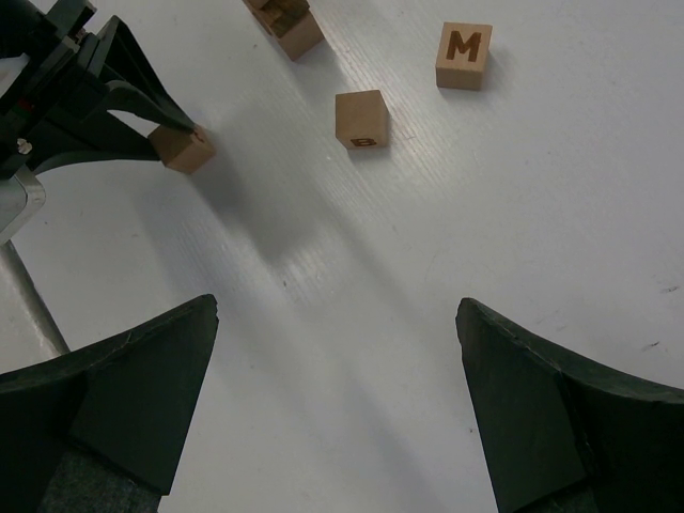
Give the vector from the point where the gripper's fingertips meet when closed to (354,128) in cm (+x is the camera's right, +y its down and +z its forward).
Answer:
(0.7, -10.0, 12.2)

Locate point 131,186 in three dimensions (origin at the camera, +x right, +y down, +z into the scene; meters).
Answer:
(-0.180, -0.056, 0.343)

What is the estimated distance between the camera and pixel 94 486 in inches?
3.20

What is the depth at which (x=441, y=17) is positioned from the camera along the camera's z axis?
0.288 m

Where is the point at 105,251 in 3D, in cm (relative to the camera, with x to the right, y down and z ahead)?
(-20.5, -0.2, 34.8)

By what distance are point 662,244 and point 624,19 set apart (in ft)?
0.467

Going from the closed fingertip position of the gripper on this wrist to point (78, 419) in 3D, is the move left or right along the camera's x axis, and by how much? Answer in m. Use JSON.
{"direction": "left", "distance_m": 0.045}

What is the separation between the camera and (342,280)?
29.9cm

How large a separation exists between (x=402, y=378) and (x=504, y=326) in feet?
0.618

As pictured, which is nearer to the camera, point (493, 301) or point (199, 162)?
point (493, 301)

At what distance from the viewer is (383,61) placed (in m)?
0.297

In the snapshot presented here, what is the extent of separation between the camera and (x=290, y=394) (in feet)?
1.004

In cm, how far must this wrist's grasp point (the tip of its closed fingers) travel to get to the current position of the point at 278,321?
17.0

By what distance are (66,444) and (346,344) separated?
0.758ft

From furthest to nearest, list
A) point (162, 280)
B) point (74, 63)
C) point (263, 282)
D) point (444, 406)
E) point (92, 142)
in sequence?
point (162, 280)
point (263, 282)
point (444, 406)
point (92, 142)
point (74, 63)

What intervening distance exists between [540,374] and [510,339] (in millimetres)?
19

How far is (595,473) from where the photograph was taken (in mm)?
65

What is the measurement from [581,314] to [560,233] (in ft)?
0.173

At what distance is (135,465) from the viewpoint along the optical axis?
9.6 cm

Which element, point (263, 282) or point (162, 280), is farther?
point (162, 280)

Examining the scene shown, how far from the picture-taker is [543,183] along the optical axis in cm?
27.0

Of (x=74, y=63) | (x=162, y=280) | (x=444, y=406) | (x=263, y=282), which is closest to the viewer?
(x=74, y=63)

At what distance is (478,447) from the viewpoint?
27.4cm

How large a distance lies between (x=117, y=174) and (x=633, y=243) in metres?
0.384

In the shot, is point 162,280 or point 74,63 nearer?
point 74,63

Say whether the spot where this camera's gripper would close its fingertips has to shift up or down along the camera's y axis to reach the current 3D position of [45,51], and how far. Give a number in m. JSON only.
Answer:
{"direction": "up", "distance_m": 0.107}

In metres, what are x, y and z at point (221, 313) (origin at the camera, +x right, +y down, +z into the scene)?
(-0.099, 0.045, 0.321)
